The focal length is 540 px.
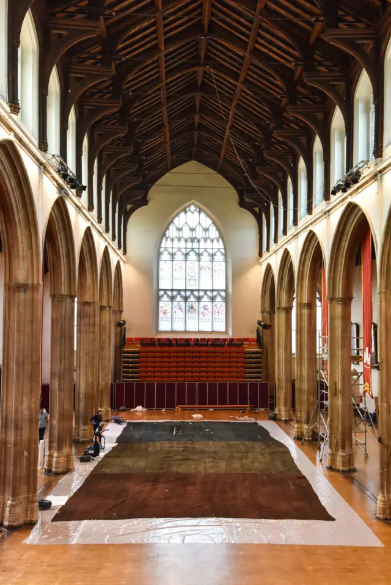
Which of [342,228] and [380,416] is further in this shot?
[342,228]

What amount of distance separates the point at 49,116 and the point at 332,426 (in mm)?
9286

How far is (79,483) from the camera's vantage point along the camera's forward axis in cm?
1130

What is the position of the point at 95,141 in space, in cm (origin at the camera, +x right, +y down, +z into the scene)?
(-279, -420, 1519)

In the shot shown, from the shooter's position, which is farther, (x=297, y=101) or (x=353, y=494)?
(x=297, y=101)

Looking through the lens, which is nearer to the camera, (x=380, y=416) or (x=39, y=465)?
(x=380, y=416)

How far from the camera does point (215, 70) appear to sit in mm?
15305

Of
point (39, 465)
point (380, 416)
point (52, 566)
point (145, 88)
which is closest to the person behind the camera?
point (52, 566)

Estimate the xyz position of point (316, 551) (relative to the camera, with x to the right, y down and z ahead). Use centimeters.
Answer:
(180, 383, 806)

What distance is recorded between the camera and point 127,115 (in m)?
15.2

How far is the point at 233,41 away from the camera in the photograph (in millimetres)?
13438

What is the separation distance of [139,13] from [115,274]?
41.2 feet

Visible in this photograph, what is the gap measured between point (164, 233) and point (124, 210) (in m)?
2.48

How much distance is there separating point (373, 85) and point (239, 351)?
573 inches

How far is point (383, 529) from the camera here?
8898mm

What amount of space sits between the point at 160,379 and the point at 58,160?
13364 millimetres

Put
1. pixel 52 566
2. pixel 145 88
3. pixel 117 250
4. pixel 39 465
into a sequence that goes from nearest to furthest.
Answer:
pixel 52 566 → pixel 39 465 → pixel 145 88 → pixel 117 250

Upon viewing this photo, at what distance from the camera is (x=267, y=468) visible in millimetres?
12758

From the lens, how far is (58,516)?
30.7 feet

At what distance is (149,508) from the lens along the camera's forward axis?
9805 mm

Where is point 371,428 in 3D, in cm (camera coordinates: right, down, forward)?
(572, 443, 1766)

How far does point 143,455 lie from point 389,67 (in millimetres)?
10474

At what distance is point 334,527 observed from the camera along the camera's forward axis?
894 centimetres
